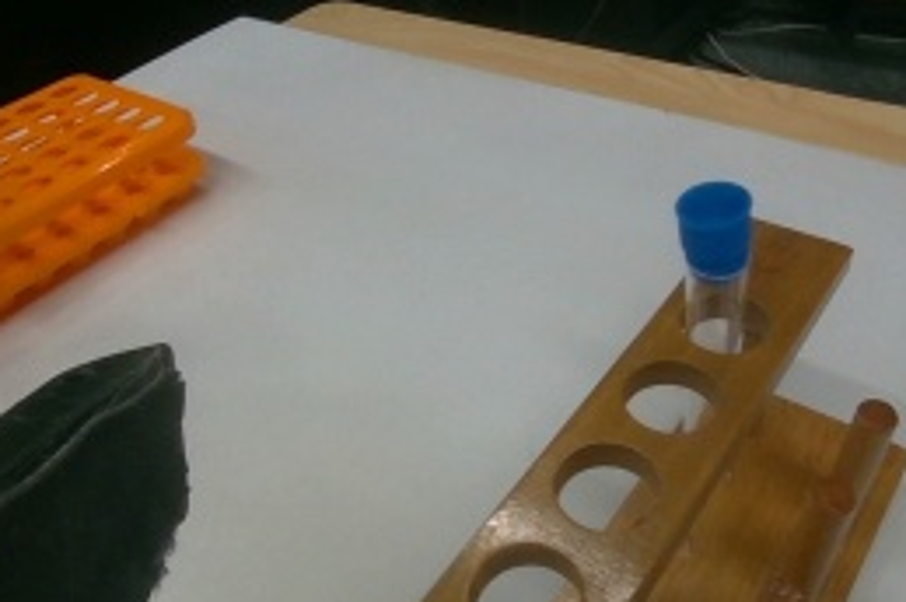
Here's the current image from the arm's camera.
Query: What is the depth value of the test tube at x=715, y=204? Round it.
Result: 17 cm
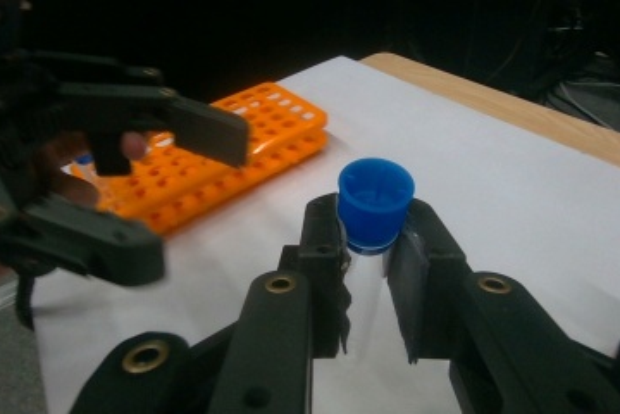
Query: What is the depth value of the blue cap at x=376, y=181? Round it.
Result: 8 cm
